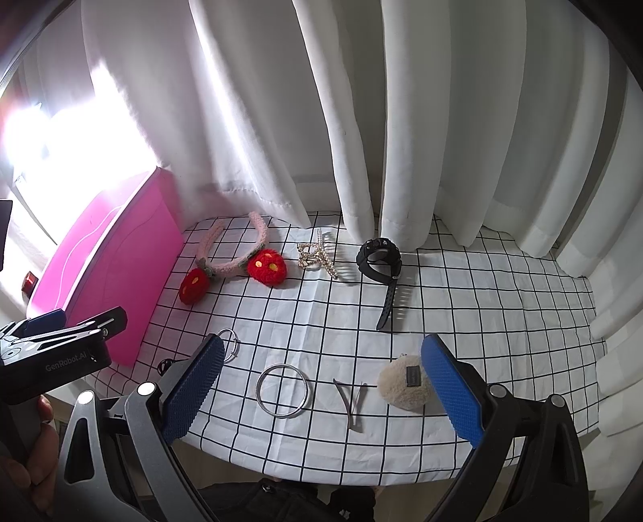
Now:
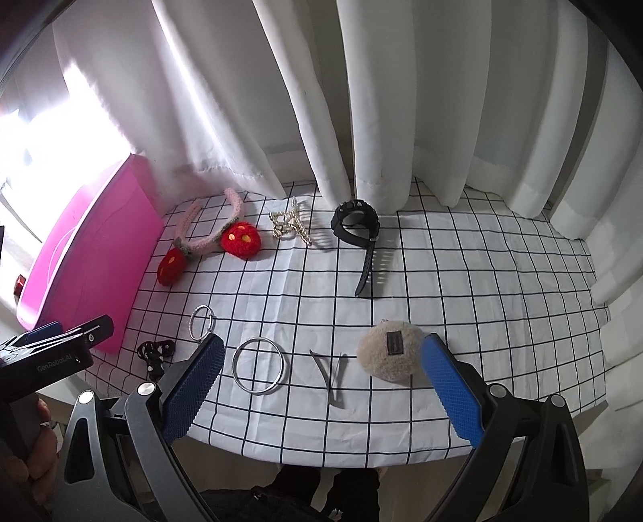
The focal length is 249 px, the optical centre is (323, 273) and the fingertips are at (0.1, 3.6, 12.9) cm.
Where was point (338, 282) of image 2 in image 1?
[360, 316]
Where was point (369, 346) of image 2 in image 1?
[390, 378]
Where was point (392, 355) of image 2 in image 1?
[410, 386]
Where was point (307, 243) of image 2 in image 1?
[332, 276]
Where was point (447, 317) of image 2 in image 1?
[458, 352]
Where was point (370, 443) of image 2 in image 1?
[384, 463]
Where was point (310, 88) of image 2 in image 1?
[350, 129]
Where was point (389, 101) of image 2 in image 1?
[424, 149]
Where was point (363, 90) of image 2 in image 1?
[400, 138]
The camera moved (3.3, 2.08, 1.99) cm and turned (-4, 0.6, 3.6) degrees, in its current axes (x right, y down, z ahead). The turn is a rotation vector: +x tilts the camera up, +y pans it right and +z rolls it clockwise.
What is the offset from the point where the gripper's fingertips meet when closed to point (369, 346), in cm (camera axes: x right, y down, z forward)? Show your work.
In image 1: (390, 378)
Lens distortion: too large to triangulate
Estimated depth ≈ 24.8 cm
Right of the camera ≈ 4.9 cm
Down from the camera ≈ 7.6 cm
From the fingertips = (right, down, depth) - fingertips = (4.9, 7.6, 24.8) - (0.1, 3.6, 12.9) = (4.8, 4.0, 11.9) cm
Between the fingers? no
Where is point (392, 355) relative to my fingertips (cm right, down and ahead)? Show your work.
In image 1: (410, 386)
Lens distortion: too large to triangulate
Estimated depth ≈ 23.7 cm
Right of the camera ≈ 7.0 cm
Down from the camera ≈ 8.4 cm
From the fingertips = (right, down, depth) - fingertips = (7.0, 8.4, 23.7) - (0.1, 3.6, 12.9) = (6.9, 4.8, 10.8) cm
Between the fingers? no
